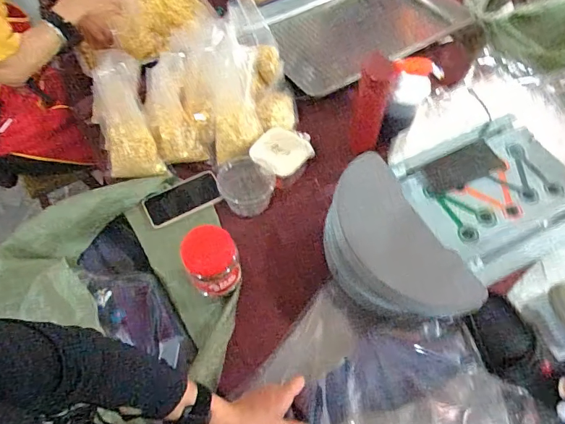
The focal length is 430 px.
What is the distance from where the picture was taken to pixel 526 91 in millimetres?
985

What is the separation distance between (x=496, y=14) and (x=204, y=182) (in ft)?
3.20

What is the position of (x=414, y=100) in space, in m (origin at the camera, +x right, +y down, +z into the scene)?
(0.269, -0.228, 0.870)

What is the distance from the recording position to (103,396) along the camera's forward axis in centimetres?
47.1

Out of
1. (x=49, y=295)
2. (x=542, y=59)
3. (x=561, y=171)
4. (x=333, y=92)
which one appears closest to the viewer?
(x=49, y=295)

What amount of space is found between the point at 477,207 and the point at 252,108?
1.609 ft

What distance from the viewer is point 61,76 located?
3.273 ft

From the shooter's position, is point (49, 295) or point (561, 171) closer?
point (49, 295)

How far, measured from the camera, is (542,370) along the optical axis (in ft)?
2.08

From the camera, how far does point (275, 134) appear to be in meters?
0.90

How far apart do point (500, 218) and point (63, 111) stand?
99.2cm

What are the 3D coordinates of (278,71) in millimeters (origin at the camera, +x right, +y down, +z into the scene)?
(-9, -335, 1014)

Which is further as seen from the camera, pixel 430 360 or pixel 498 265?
pixel 498 265

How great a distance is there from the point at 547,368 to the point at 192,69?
842 mm

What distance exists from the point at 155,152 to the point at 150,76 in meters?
0.15

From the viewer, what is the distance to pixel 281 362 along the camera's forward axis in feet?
2.43

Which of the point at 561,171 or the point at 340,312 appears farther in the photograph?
the point at 561,171

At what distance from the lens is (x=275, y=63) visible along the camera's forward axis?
3.309 ft

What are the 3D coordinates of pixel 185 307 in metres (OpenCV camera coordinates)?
(-0.175, 0.172, 0.771)

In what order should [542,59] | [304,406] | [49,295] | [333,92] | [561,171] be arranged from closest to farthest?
[304,406] → [49,295] → [561,171] → [333,92] → [542,59]

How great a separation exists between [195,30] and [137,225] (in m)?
0.50

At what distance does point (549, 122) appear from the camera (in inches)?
37.61

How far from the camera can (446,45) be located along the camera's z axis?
113.7 centimetres
